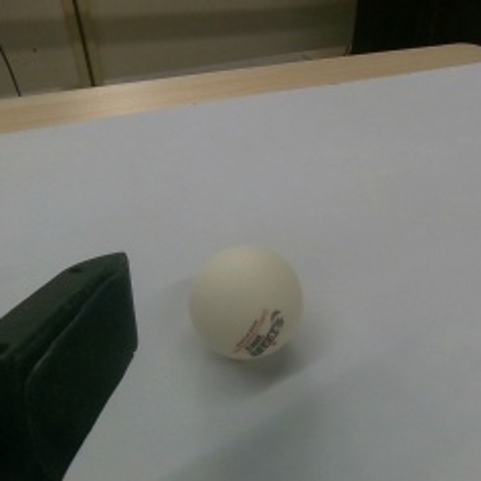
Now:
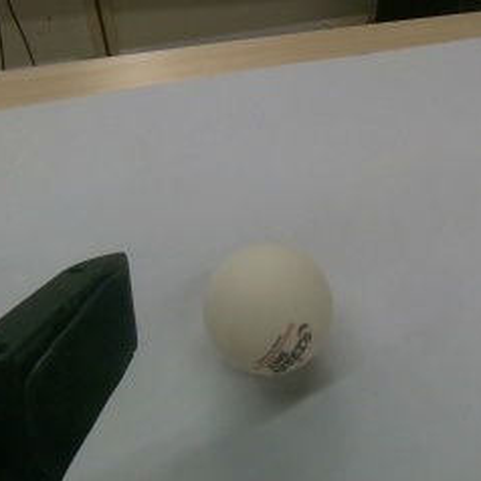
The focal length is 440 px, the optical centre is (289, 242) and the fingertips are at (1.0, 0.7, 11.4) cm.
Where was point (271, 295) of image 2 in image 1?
[249, 288]
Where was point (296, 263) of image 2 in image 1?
[273, 262]
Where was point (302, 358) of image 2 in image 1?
[276, 342]
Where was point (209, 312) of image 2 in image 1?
[195, 309]
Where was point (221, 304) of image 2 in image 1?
[205, 299]
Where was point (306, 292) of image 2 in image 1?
[282, 286]
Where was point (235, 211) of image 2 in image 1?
[218, 224]
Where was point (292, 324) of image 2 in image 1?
[265, 310]
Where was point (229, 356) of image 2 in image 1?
[212, 342]
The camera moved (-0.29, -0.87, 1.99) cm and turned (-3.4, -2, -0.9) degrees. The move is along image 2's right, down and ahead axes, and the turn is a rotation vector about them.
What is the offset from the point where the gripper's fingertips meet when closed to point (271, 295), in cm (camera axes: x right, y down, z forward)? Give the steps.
Same point in image 1: (249, 288)
Lens distortion: small
With the camera's turn undone = (249, 288) rotated by (3.4, 2, 0.9) degrees = (264, 261)
Disparity in y = 261 - 295 = -34 px
Pixels from centre = 261 - 242 = 19 px
Depth = (focal length × move down - pixels from centre × move ahead) / disparity = (440 × (-0.87) - 19 × 1.99) / (-34) = (-382.8 - 37.81) / (-34) = -420.61 / (-34) = 12.4 cm
Right of the camera = (x - centre x) × depth / focal length = (271 - 289) × 12.4 / 440 = -0.5 cm
Down from the camera = (y - centre y) × depth / focal length = (295 - 242) × 12.4 / 440 = 1.5 cm
From the fingertips = (right, down, depth) - fingertips = (-0.5, 1.5, 12.4) - (1.0, 0.7, 11.4) = (-1.5, 0.8, 1.0) cm
Would closing now pinch that exact spot? maybe
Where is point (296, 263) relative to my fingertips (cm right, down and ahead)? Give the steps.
Same point in image 1: (273, 262)
Lens distortion: small
With the camera's turn undone = (273, 262) rotated by (3.4, 2, 0.9) degrees = (288, 236)
Disparity in y = 236 - 263 = -27 px
Pixels from centre = 236 - 242 = -6 px
Depth = (focal length × move down - pixels from centre × move ahead) / disparity = (440 × (-0.87) - (-6) × 1.99) / (-27) = (-382.8 - (-11.94)) / (-27) = -370.86 / (-27) = 13.7 cm
Right of the camera = (x - centre x) × depth / focal length = (296 - 289) × 13.7 / 440 = 0.2 cm
Down from the camera = (y - centre y) × depth / focal length = (263 - 242) × 13.7 / 440 = 0.7 cm
From the fingertips = (right, down, depth) - fingertips = (0.2, 0.7, 13.7) - (1.0, 0.7, 11.4) = (-0.8, 0.0, 2.3) cm
Would closing now pinch that exact spot? no
